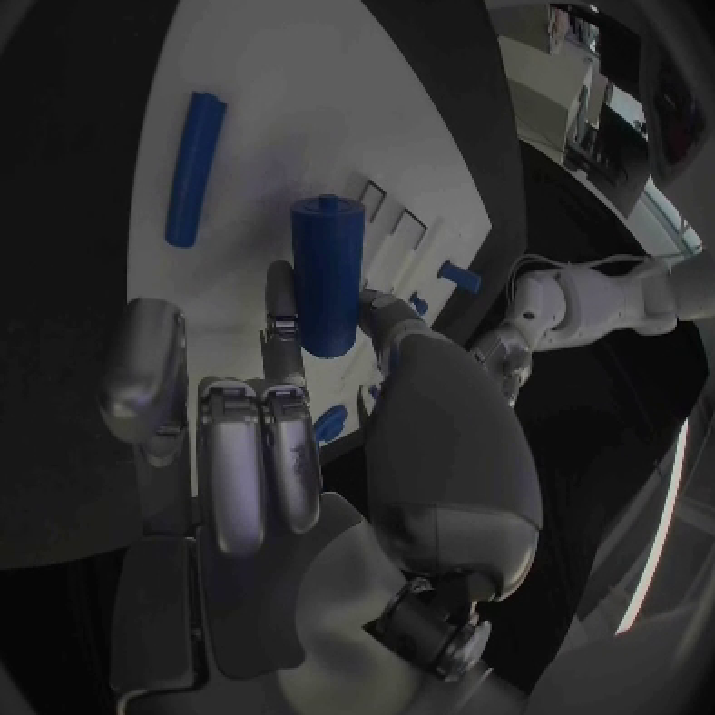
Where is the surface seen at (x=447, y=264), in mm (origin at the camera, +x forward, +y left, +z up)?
(267, -105, 85)

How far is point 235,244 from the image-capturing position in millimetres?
112

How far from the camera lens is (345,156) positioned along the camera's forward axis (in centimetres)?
12.3

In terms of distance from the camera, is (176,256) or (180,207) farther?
(176,256)

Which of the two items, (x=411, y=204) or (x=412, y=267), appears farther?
(x=412, y=267)

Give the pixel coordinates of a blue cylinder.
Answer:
[327, 271]

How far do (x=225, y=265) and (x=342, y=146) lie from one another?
3.32 inches

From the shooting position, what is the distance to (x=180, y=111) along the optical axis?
59 millimetres

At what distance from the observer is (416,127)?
5.52 inches

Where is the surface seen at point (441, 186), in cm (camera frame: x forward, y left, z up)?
(19.4, -7.9, 12.1)

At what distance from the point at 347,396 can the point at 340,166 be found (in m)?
0.252

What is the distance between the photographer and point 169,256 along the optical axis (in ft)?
0.295

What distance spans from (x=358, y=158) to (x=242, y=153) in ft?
0.231

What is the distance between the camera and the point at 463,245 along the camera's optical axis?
0.947 feet

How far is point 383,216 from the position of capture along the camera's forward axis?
0.508ft

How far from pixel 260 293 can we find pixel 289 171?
0.063 metres

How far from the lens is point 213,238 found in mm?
101

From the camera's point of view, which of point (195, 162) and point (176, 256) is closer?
point (195, 162)
